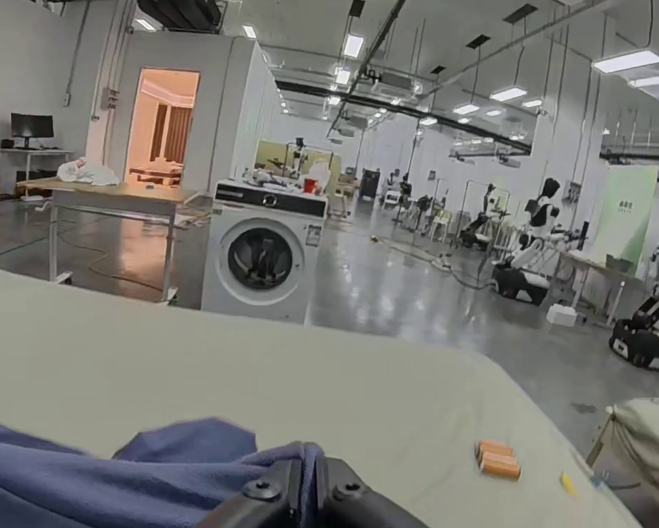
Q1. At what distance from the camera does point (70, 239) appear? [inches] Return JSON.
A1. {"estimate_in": 133.7}

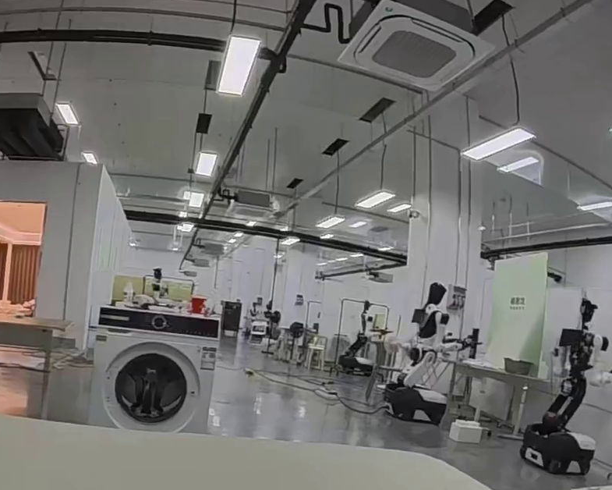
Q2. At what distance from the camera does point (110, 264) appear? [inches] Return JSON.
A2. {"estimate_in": 290.5}

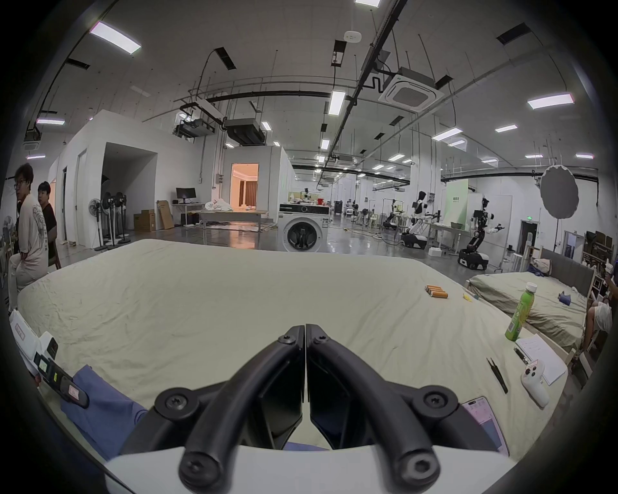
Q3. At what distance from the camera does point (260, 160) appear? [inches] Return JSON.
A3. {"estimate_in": 250.9}

